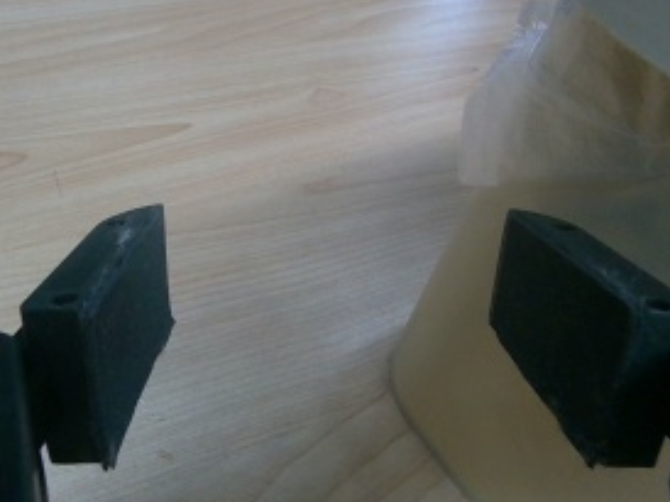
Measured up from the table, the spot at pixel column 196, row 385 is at 0.0 cm.
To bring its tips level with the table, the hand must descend 7.7 cm.
